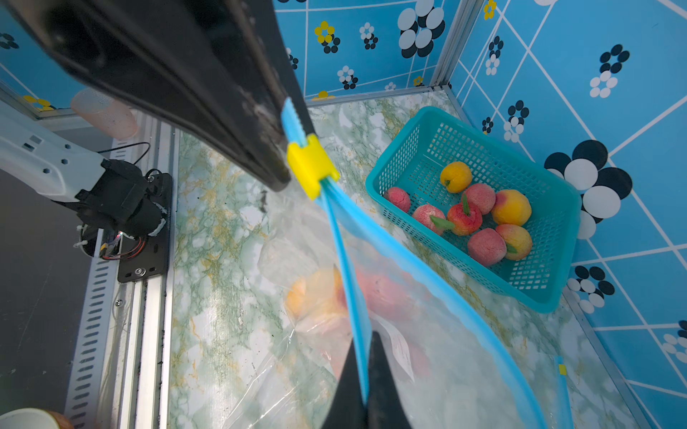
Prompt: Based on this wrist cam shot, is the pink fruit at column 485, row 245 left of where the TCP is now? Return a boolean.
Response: False

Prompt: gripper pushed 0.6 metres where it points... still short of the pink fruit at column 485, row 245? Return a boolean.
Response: False

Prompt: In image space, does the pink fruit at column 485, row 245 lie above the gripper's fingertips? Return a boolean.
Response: True

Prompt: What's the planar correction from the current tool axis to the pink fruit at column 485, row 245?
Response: 0.235 metres right, 0.166 metres down

